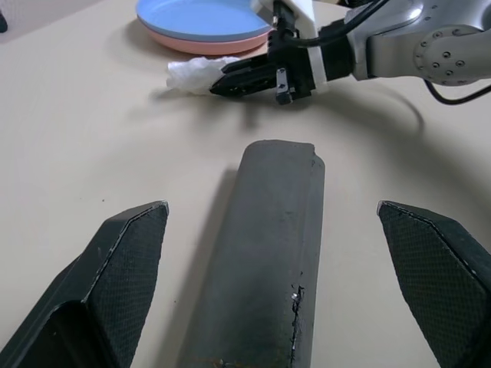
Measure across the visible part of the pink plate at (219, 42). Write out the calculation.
True span ≈ 13.6 cm
Edge pixels: (154, 39), (262, 44)
Span in pixels = sqrt((262 - 154)^2 + (44 - 39)^2) = 108 px
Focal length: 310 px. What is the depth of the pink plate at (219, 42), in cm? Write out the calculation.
Distance from the camera = focal length * true span / span in pixels = 310 * 13.6 / 108 = 39.0 cm
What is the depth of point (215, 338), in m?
0.132
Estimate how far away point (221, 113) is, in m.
0.303
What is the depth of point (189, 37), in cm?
35.2
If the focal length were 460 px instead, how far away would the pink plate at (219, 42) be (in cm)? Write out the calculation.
Distance from the camera = focal length * true span / span in pixels = 460 * 13.6 / 108 = 57.9 cm
